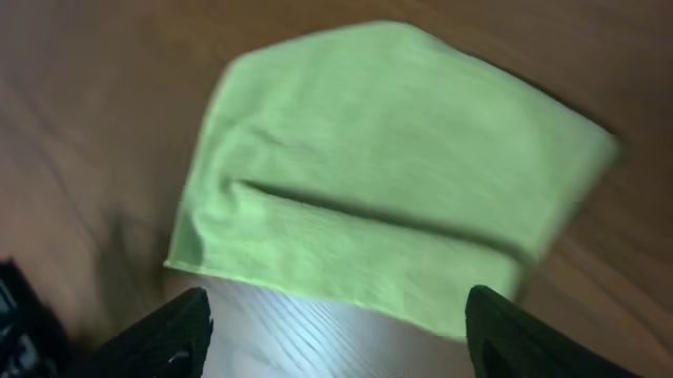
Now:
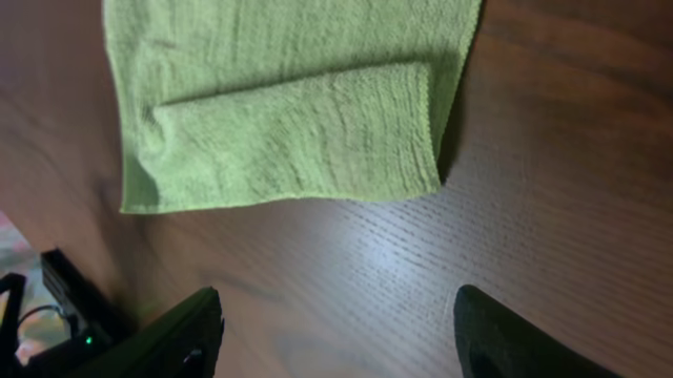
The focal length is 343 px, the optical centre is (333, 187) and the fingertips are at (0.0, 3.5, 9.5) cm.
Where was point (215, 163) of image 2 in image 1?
[288, 253]
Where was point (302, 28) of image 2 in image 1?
[411, 186]
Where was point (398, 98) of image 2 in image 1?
[485, 271]
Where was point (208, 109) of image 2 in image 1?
[308, 213]
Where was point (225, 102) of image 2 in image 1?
[331, 216]
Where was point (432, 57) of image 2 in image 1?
[520, 255]
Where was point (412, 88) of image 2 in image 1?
[501, 272]
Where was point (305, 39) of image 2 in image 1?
[412, 195]
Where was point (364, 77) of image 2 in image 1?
[465, 249]
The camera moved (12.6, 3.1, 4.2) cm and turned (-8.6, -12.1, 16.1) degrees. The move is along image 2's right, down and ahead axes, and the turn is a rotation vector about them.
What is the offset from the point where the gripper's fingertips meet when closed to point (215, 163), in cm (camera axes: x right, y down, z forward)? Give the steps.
Same point in image 1: (288, 253)
Lens distortion: small
Corrected for the turn = (288, 253) rotated by (8.6, 12.1, -16.1) degrees = (373, 201)
Parallax in x = 373 − 215 = 158 px
Pixels from centre = 373 − 333 = 40 px
Depth = (focal length × move right − pixels from centre × move ahead) / parallax = (343 × 12.6 − 40 × 4.2) / 158 = (4321.8 − 168) / 158 = 4153.8 / 158 = 26.3 cm
Right of the camera = (x − centre x) × depth / focal length = (215 − 333) × 26.3 / 343 = -9.0 cm
Down from the camera = (y − centre y) × depth / focal length = (163 − 187) × 26.3 / 343 = -1.8 cm
Offset = (right, down, depth) − fingertips = (-9.0, -1.8, 26.3) − (0.0, 3.5, 9.5) = (-9.0, -5.3, 16.8) cm
If I closed now, would that point be between the fingertips? no
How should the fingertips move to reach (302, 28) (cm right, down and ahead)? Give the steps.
Same point in image 1: (411, 186)
Lens distortion: small
Corrected for the turn = (411, 186) rotated by (8.6, 12.1, -16.1) degrees = (482, 98)
Parallax in x = 482 − 302 = 180 px
Pixels from centre = 482 − 333 = 149 px
Depth = (focal length × move right − pixels from centre × move ahead) / parallax = (343 × 12.6 − 149 × 4.2) / 180 = (4321.8 − 625.8) / 180 = 3696 / 180 = 20.5 cm
Right of the camera = (x − centre x) × depth / focal length = (302 − 333) × 20.5 / 343 = -1.9 cm
Down from the camera = (y − centre y) × depth / focal length = (28 − 187) × 20.5 / 343 = -9.5 cm
Offset = (right, down, depth) − fingertips = (-1.9, -9.5, 20.5) − (0.0, 3.5, 9.5) = (-1.9, -13.0, 11.0) cm
If I closed now, would that point be between the fingertips? no
